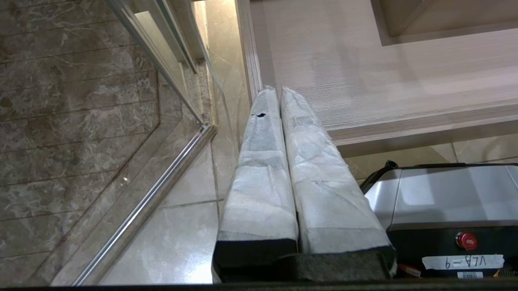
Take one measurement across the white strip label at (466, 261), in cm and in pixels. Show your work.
Real size: about 12.8 cm
Opposite edges: (423, 263), (504, 261)
Size in pixels = sqrt((504 - 423)^2 + (263 - 261)^2) = 81 px
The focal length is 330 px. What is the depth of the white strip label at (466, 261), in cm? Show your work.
Depth = focal length * real size / size in pixels = 330 * 12.8 / 81 = 52.1 cm
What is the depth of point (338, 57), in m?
0.580
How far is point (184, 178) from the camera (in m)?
0.789
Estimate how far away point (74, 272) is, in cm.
71.6
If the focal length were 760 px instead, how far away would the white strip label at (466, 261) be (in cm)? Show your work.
Depth = focal length * real size / size in pixels = 760 * 12.8 / 81 = 120.1 cm
